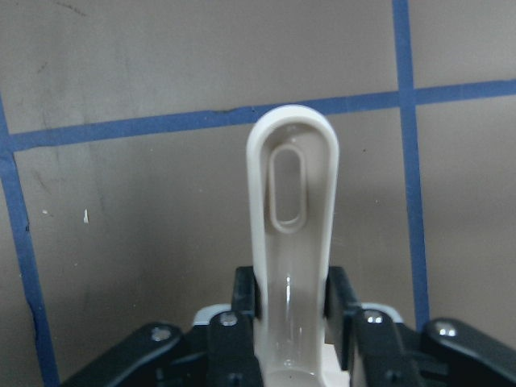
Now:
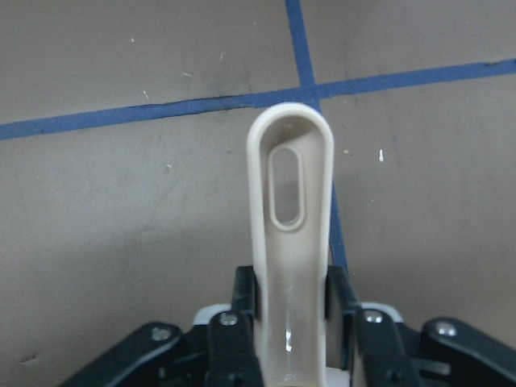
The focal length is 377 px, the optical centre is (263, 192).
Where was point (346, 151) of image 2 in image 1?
[45, 212]
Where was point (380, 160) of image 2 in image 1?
[85, 221]
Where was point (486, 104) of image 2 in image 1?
[212, 159]
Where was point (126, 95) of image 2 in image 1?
out of view
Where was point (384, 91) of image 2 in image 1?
[91, 143]
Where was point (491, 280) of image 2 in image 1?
hidden
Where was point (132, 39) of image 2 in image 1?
out of view
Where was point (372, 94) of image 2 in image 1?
[76, 146]
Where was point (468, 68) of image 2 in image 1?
[193, 116]
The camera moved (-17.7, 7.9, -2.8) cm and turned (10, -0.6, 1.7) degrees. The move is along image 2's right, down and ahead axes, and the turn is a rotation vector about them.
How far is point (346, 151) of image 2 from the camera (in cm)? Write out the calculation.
In image 1: (45, 212)
Lens distortion: small
With the camera's turn undone = (45, 212) rotated by (-10, 0.6, -1.7) degrees = (46, 286)
Shift in x = 46 − 346 = -300 px
Pixels from centre = 46 − 263 = -217 px
Depth = (focal length × move right − pixels from centre × move ahead) / shift = (377 × (-17.7) − (-217) × (-2.8)) / (-300) = (-6672.9 − 607.6) / (-300) = -7280.5 / (-300) = 24.3 cm
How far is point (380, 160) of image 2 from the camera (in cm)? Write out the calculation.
In image 1: (85, 221)
Lens distortion: small
With the camera's turn undone = (85, 221) rotated by (-10, 0.6, -1.7) degrees = (86, 294)
Shift in x = 86 − 380 = -294 px
Pixels from centre = 86 − 263 = -177 px
Depth = (focal length × move right − pixels from centre × move ahead) / shift = (377 × (-17.7) − (-177) × (-2.8)) / (-294) = (-6672.9 − 495.6) / (-294) = -7168.5 / (-294) = 24.4 cm
